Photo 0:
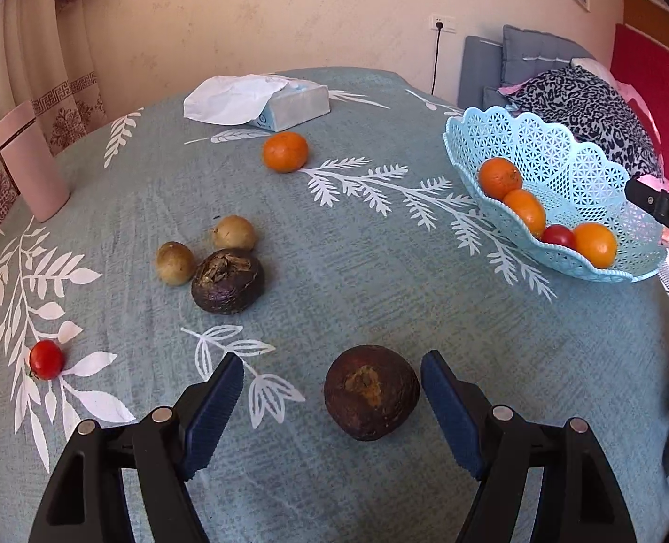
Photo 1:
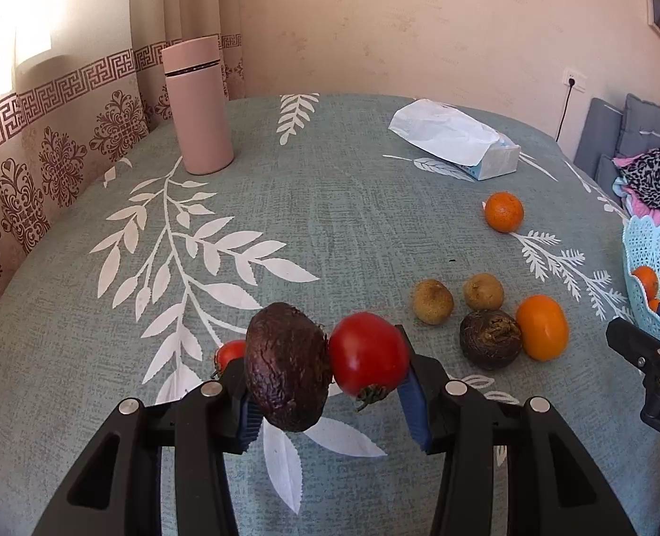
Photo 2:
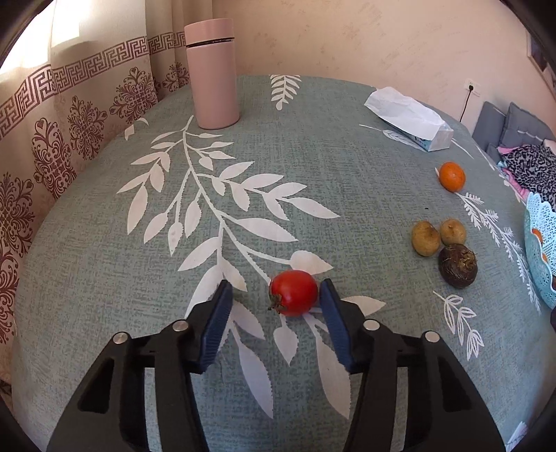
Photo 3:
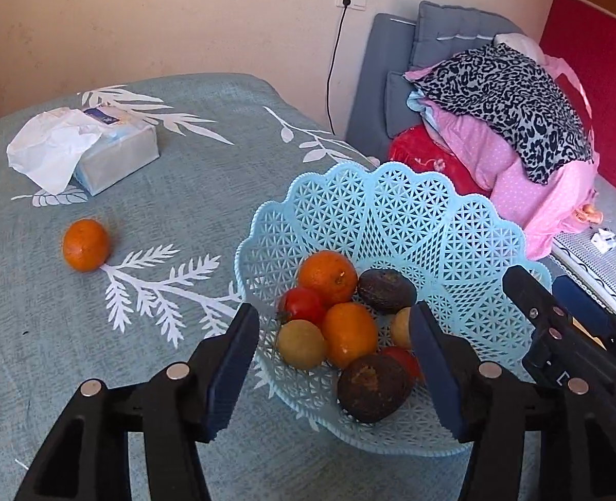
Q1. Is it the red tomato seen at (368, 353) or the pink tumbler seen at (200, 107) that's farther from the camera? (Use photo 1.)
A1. The pink tumbler

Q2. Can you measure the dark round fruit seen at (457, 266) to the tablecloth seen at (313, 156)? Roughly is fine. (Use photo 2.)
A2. About 0.18 metres

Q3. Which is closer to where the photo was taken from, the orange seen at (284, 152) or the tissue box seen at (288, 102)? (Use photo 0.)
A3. The orange

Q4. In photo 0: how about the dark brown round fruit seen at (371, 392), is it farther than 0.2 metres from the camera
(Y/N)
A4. N

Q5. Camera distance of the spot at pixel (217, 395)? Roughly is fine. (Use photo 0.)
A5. About 0.08 metres

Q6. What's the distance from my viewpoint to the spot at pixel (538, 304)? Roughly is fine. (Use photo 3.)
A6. About 0.12 metres

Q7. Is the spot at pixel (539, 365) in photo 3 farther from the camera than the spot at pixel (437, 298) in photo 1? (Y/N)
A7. N

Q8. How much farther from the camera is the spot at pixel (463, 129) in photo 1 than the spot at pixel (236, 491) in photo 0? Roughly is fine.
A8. 0.19 metres

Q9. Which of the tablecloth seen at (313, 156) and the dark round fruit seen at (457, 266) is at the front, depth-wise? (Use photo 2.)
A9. The dark round fruit

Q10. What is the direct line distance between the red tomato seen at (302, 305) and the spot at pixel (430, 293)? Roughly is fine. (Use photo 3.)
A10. About 0.11 metres

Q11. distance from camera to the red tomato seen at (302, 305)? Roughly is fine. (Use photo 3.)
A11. About 0.18 metres

